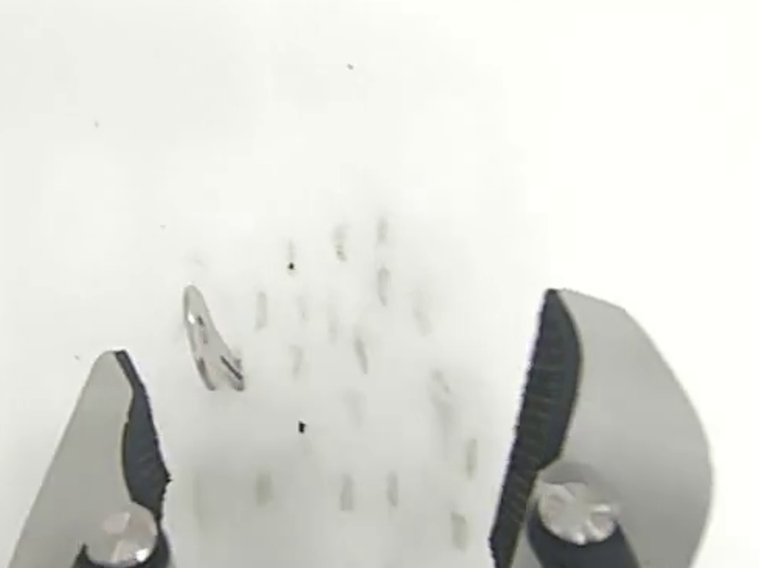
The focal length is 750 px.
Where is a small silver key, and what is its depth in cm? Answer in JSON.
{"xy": [208, 340], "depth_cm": 15.8}
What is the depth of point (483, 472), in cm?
15.6
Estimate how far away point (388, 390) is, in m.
0.158
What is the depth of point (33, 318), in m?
0.158
